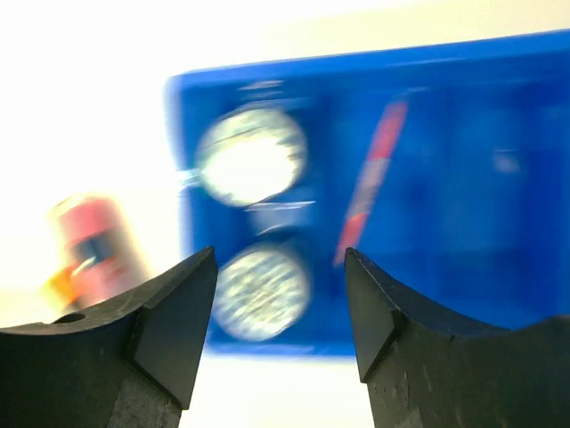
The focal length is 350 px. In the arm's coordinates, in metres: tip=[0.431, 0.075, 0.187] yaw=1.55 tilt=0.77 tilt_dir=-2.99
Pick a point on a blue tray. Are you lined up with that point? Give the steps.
Blue tray: at (499, 134)
Going straight down, the gripper lands at: (317, 213)
Offset right in the image ≈ 0.142 m
Offset up in the image ≈ 0.066 m
Image right, in the arm's axes = (cos(yaw), sin(yaw)) = (cos(1.55), sin(1.55)) = (0.021, 1.000)
Image up, in the arm's axes = (-sin(yaw), cos(yaw)) = (-1.000, 0.021)
Move = offset right × image right + offset up × image up = 0.142 × (0.021, 1.000) + 0.066 × (-1.000, 0.021) = (-0.063, 0.143) m
New position = tip + move = (0.431, 0.075) + (-0.063, 0.143) = (0.368, 0.218) m
Distance to move = √((-0.063)² + 0.143²) = 0.156 m
Lined up (within 0.02 m)? 0.156 ≥ 0.02, so no
